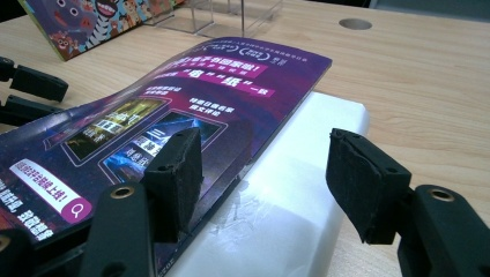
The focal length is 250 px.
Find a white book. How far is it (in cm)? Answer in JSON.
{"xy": [301, 191], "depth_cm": 13.0}
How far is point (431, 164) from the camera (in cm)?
19.0
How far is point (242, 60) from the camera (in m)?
0.216
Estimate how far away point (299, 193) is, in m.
0.129
